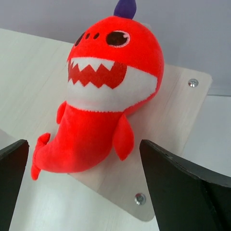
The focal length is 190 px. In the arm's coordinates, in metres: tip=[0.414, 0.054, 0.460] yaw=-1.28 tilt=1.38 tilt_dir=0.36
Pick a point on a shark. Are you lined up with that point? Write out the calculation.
Shark: pixel (103, 92)
Spot straight below the gripper: (108, 169)
Gap right in the image ≈ 0.014 m (measured in the arm's xy plane; from this camera angle, the point appears left of the landing spot)
Gap up in the image ≈ 0.055 m
Image right, in the arm's axes = (cos(yaw), sin(yaw)) = (cos(-1.28), sin(-1.28)) = (0.287, -0.958)
Image up, in the arm's axes = (-sin(yaw), cos(yaw)) = (0.958, 0.287)
Move = gap right × image right + gap up × image up = 0.014 × (0.287, -0.958) + 0.055 × (0.958, 0.287) = (0.057, 0.002) m
Goal = tip + move = (0.414, 0.054) + (0.057, 0.002) = (0.471, 0.056) m
Distance to move = √(0.057² + 0.002²) = 0.057 m
Lined up (within 0.02 m)? 0.057 ≥ 0.02, so no
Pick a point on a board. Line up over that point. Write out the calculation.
Board: pixel (7, 81)
Spot straight below the gripper: (108, 169)
Gap right in the image ≈ -0.190 m
Gap up in the image ≈ 0.180 m
Image right, in the arm's axes = (cos(yaw), sin(yaw)) = (cos(-1.28), sin(-1.28)) = (0.287, -0.958)
Image up, in the arm's axes = (-sin(yaw), cos(yaw)) = (0.958, 0.287)
Move = gap right × image right + gap up × image up = -0.190 × (0.287, -0.958) + 0.180 × (0.958, 0.287) = (0.118, 0.234) m
Goal = tip + move = (0.414, 0.054) + (0.118, 0.234) = (0.532, 0.288) m
Distance to move = √(0.118² + 0.234²) = 0.262 m
Already lined up (within 0.02 m)? 0.262 ≥ 0.02, so no
